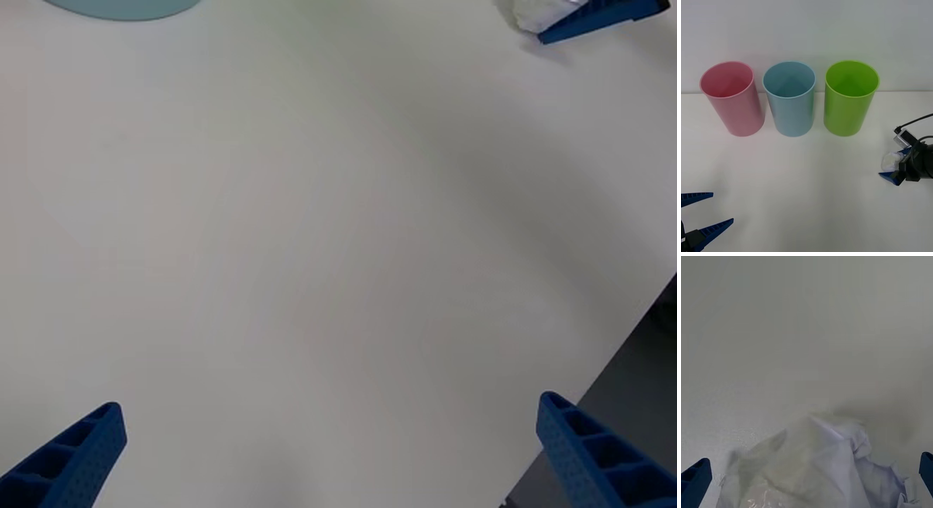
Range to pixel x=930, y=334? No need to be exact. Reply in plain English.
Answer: I'd estimate 16 centimeters.
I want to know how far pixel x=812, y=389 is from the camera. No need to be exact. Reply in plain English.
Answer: Maybe 16 centimeters.
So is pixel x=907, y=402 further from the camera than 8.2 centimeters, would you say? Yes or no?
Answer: yes
